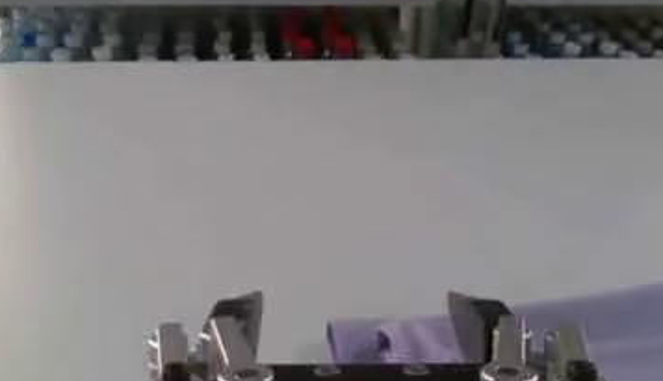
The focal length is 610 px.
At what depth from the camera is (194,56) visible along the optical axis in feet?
3.90

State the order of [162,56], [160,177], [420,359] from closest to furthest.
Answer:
[420,359] → [160,177] → [162,56]

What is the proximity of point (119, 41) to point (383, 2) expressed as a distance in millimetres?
512

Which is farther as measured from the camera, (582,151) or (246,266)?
(582,151)

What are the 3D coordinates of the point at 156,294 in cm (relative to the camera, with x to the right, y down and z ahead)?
(-9.9, 5.8, 34.8)

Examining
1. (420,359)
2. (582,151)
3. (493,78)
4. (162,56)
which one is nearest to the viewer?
(420,359)

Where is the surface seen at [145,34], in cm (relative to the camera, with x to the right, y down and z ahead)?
(-37.8, -31.7, 122.4)

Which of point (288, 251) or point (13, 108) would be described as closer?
point (288, 251)

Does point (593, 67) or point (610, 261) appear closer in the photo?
point (610, 261)

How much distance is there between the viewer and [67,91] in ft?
1.77

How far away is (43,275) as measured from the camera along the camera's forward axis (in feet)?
1.16

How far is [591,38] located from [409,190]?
3.402 feet

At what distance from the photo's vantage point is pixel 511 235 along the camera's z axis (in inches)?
16.06

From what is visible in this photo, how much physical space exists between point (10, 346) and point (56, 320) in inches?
0.98

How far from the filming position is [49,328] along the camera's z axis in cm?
32.4

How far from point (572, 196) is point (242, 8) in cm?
101.5

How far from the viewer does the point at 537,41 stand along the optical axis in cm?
132.2

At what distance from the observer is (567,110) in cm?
56.4

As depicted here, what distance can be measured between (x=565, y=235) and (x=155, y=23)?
1081 millimetres

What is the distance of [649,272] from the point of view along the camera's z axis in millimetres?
383

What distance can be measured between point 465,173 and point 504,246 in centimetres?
8.5

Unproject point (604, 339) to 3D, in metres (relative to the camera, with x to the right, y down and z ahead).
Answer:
(0.147, 0.080, 0.336)

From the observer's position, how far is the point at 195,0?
106.1 cm
